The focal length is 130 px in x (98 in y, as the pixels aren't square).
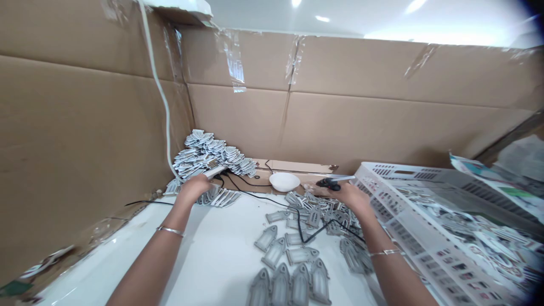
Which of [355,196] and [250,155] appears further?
[250,155]

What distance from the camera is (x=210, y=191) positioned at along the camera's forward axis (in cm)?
44.0

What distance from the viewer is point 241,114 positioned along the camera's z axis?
1.640 ft

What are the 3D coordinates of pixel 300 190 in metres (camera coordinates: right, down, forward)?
(0.133, 0.202, 0.523)

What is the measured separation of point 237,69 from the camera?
1.356 ft

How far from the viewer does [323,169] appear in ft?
2.32

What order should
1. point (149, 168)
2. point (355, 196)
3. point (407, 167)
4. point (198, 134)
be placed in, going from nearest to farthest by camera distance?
1. point (355, 196)
2. point (149, 168)
3. point (198, 134)
4. point (407, 167)

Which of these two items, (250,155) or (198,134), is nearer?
(198,134)

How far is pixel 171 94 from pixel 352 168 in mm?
801

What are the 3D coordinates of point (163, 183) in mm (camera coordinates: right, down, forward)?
(-352, 141, 456)

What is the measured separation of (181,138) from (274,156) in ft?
1.26

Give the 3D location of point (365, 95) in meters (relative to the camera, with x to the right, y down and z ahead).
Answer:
(0.328, -0.250, 0.439)

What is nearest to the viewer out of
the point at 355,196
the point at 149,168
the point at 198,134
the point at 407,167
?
the point at 355,196

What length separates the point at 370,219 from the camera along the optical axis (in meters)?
0.28

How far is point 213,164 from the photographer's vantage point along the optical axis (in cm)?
52.7

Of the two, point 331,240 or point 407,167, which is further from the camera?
point 407,167

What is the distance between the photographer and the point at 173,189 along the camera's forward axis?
0.45 metres

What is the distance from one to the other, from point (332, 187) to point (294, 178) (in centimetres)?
15.2

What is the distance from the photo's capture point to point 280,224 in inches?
15.01

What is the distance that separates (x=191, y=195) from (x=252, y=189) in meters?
0.25

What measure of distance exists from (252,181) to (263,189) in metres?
0.07

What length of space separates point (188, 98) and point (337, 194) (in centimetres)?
63.8

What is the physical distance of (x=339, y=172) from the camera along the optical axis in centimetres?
64.3
